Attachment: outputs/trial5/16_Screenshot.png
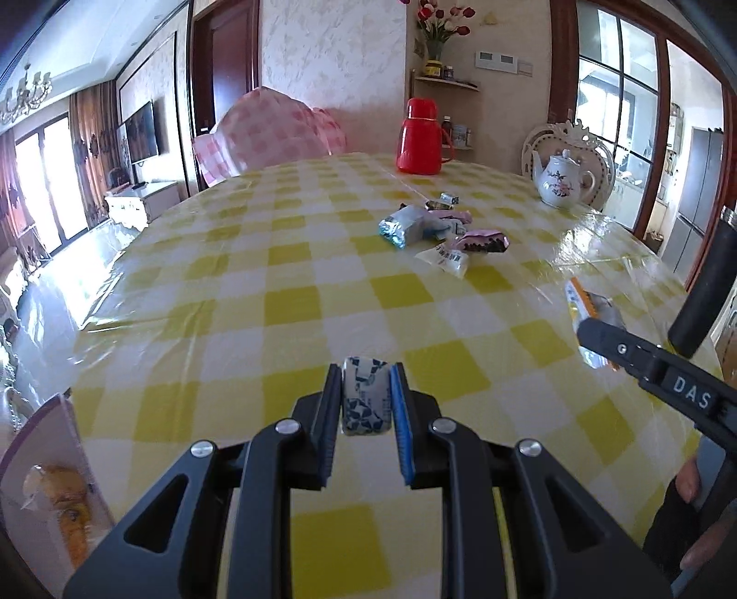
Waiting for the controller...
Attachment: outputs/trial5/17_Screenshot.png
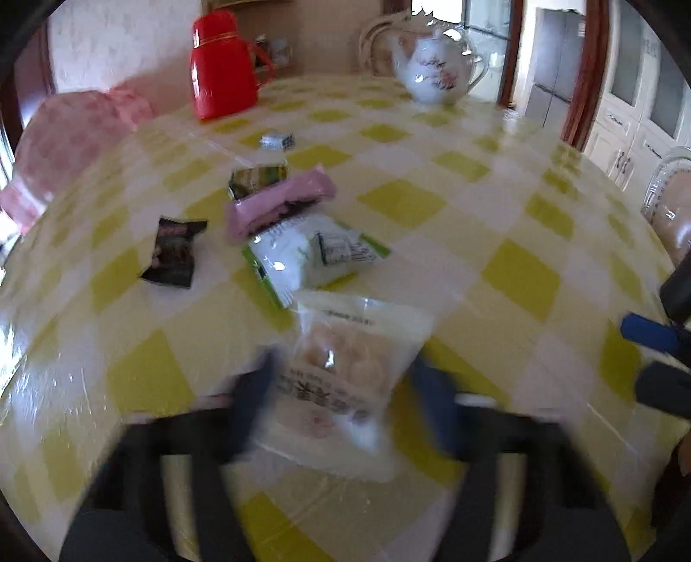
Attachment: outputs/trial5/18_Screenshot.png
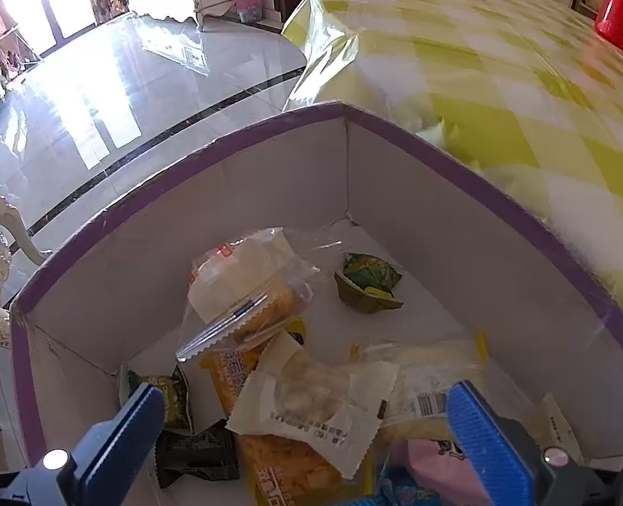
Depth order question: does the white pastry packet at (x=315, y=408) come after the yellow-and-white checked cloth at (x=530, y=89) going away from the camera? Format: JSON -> {"value": false}
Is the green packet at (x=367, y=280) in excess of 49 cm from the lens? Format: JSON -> {"value": false}
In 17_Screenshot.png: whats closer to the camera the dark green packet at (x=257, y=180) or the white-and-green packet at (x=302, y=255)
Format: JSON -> {"value": "white-and-green packet"}
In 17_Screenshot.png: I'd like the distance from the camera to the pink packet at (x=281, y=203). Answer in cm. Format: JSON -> {"value_cm": 17.1}
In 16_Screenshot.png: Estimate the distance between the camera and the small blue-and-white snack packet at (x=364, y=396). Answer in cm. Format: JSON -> {"value_cm": 11.1}
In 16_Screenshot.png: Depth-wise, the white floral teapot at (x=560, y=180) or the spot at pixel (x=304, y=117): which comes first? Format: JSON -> {"value": "white floral teapot at (x=560, y=180)"}
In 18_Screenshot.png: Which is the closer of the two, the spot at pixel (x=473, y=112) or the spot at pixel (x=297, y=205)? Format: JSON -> {"value": "spot at pixel (x=473, y=112)"}
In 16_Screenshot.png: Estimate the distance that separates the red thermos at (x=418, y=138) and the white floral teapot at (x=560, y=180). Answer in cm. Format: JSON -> {"value_cm": 41.5}
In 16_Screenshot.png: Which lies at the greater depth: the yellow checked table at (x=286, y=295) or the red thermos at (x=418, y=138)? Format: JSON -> {"value": "red thermos"}
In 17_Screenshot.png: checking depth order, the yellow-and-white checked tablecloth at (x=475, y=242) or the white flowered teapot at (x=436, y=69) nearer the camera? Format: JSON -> {"value": "yellow-and-white checked tablecloth"}
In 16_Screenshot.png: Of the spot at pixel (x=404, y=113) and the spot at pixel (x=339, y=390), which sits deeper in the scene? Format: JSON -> {"value": "spot at pixel (x=404, y=113)"}
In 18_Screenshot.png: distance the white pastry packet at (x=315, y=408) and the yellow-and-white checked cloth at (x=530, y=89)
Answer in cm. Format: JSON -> {"value_cm": 27.8}
